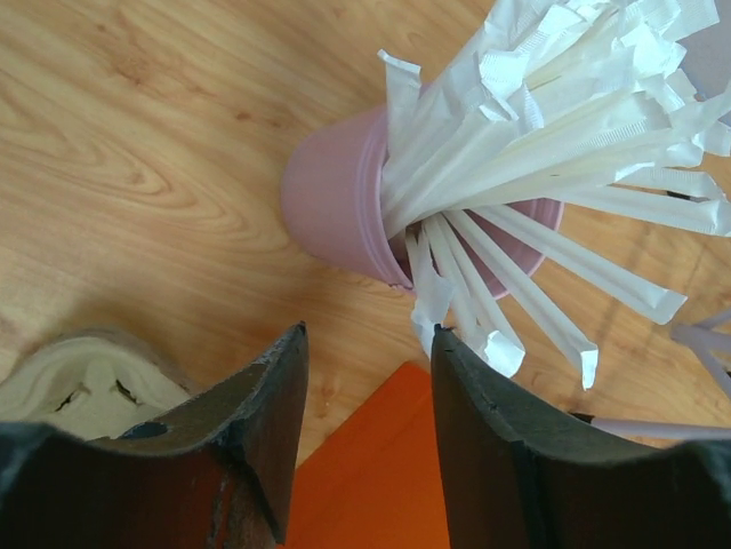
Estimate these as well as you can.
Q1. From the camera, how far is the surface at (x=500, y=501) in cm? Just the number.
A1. 7.0

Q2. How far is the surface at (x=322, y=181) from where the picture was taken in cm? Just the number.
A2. 26.6

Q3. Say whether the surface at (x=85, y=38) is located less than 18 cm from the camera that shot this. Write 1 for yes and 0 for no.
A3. 0

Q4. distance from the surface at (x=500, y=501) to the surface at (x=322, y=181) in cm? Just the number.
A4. 21.7

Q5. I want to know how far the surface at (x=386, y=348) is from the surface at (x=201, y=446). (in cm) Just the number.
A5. 33.3

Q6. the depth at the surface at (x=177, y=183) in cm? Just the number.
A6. 31.6

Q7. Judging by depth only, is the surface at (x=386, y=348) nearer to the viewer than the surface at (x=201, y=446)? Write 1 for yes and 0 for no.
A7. 0

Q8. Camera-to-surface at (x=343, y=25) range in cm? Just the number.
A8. 34.6

